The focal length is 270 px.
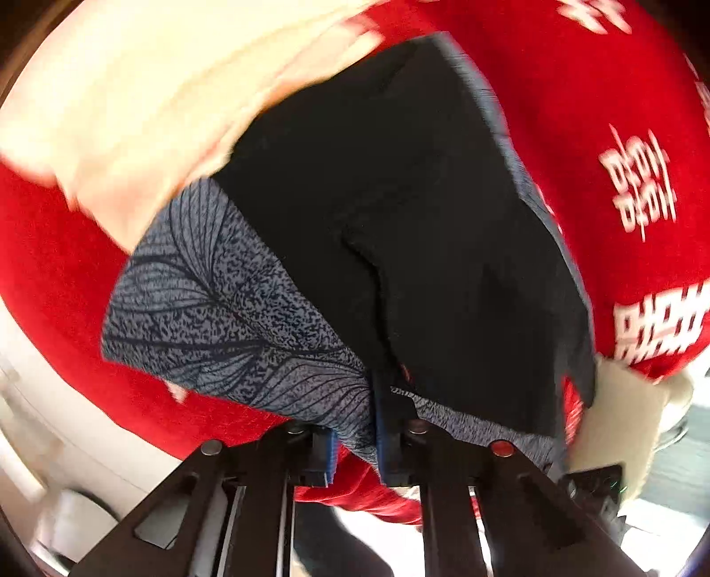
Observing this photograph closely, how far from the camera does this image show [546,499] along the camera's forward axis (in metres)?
0.042

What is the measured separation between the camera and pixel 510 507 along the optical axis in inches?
1.72

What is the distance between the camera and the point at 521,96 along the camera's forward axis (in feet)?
0.785

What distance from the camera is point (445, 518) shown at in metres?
0.043

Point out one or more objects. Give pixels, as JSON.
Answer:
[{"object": "pants", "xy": [399, 230]}, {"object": "grey leaf-patterned band", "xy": [222, 319]}, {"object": "cream garment", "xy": [133, 102]}, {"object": "red cloth", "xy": [599, 111]}]
